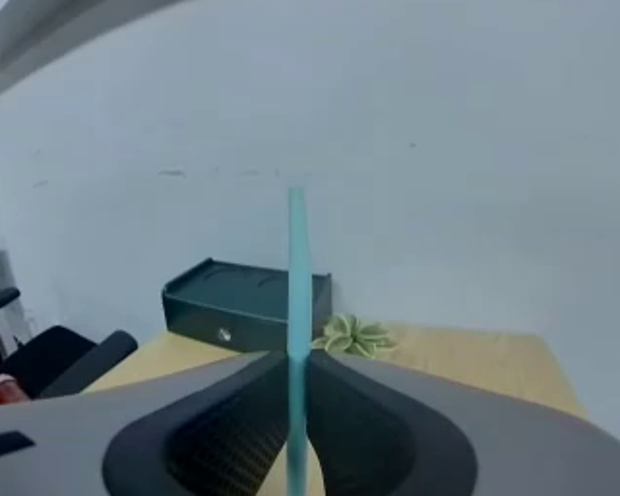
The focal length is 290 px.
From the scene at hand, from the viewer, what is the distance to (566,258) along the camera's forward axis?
365 mm

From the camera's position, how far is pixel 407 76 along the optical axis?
14.18 inches

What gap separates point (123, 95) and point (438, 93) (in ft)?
2.082

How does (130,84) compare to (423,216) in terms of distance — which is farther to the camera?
(130,84)

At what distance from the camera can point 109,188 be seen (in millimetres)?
622

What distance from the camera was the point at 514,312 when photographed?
0.416 m

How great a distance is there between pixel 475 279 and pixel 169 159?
0.595m

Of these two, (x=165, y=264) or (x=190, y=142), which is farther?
(x=165, y=264)

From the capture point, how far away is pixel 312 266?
1.647 ft

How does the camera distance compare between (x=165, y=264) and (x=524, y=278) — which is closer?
(x=524, y=278)

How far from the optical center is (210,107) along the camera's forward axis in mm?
473

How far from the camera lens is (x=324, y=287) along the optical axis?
0.458 meters

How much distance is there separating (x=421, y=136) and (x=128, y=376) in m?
0.529

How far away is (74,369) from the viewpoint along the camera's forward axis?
18.24 inches

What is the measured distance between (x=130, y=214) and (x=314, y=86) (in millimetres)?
507

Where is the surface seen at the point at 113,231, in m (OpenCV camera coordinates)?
(-0.493, -0.029, 0.658)

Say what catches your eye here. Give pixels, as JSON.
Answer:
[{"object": "straw", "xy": [295, 349]}]

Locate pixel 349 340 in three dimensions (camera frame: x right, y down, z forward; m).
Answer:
(0.047, 0.111, 0.350)
